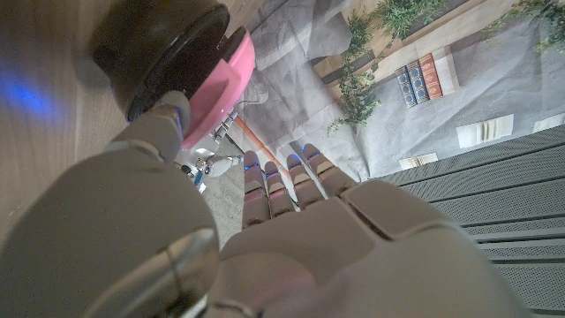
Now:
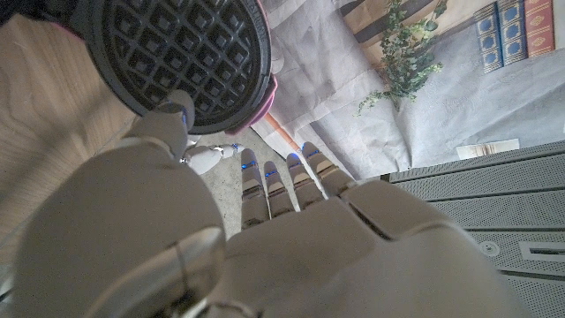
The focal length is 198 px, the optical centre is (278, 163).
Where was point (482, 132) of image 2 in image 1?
[413, 148]
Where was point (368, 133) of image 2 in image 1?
[335, 151]
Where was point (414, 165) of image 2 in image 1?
[372, 175]
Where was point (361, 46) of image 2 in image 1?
[326, 86]
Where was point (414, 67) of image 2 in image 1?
[363, 103]
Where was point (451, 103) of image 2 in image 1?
[390, 128]
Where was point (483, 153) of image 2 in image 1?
[416, 164]
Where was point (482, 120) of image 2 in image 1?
[412, 140]
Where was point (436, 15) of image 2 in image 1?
[372, 71]
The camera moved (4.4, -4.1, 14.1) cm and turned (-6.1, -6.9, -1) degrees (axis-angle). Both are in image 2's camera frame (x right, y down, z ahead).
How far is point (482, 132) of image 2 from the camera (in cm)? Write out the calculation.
In image 1: (413, 148)
Lens distortion: small
Corrected for the turn = (413, 148) rotated by (6.1, 6.9, 1) degrees = (454, 127)
Disparity in x = 454 − 482 = -28 px
Pixels from centre = 454 − 278 = 176 px
Depth = (focal length × move right − pixels from centre × move ahead) / disparity = (198 × 4.4 − 176 × 14.1) / (-28) = (871.2 − 2481.6) / (-28) = -1610.4 / (-28) = 57.5 cm
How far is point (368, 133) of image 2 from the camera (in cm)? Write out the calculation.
In image 1: (335, 151)
Lens distortion: small
Corrected for the turn = (335, 151) rotated by (6.1, 6.9, 1) degrees = (363, 130)
Disparity in x = 363 − 368 = -5 px, too small to triangulate
Estimated depth ≈ 75.6 cm
